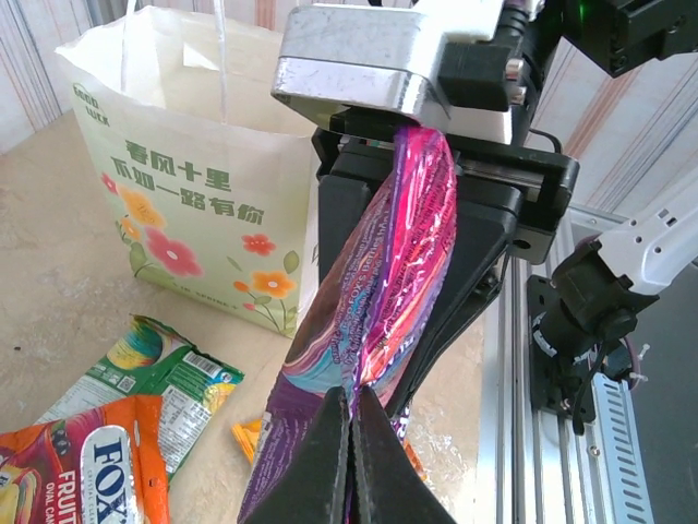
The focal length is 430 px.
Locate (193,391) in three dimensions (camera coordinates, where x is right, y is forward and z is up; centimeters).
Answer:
(-14.0, 39.2, -12.2)

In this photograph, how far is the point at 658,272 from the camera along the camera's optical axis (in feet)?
1.27

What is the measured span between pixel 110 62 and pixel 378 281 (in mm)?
361

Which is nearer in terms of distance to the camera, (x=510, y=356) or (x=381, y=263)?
(x=381, y=263)

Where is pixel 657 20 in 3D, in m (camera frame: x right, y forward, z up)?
(0.130, 0.176, 0.099)

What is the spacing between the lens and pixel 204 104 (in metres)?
0.45

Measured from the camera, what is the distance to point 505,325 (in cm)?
54.2

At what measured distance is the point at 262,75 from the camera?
427 millimetres

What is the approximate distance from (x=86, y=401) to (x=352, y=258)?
37.0cm

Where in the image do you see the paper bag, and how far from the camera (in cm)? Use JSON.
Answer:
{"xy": [196, 197], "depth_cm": 33.9}

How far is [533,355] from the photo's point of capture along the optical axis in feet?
1.67

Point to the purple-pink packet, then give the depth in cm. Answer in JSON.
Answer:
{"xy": [398, 262], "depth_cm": 9.5}

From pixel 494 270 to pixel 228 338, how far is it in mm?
359

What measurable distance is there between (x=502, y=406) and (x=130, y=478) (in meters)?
0.37

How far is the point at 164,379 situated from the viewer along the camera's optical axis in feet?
1.28

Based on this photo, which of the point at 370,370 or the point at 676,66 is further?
the point at 676,66

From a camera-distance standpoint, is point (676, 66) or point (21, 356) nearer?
point (21, 356)

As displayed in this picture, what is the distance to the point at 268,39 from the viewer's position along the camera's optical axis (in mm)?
394

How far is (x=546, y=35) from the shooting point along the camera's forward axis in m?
0.19
